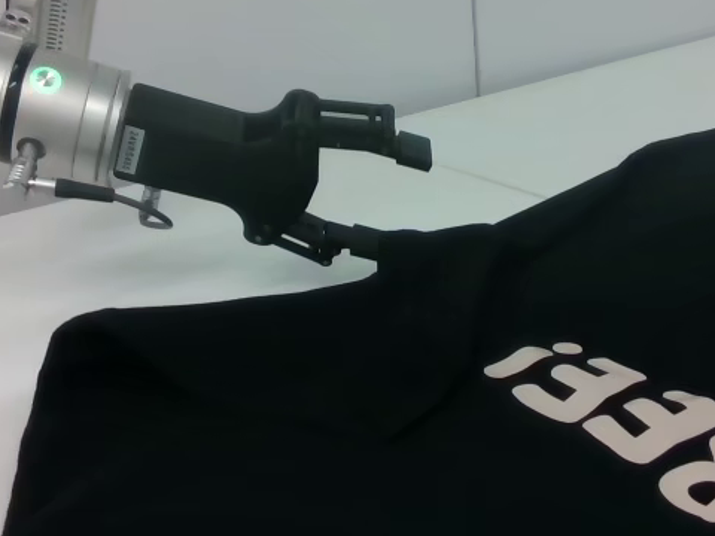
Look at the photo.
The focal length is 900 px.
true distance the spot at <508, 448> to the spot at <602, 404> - 0.050 m
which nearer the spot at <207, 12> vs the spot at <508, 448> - The spot at <508, 448>
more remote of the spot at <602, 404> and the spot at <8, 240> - The spot at <8, 240>
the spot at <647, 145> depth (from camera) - 0.683 m
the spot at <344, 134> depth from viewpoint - 0.455 m
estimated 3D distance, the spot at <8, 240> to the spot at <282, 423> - 0.374 m
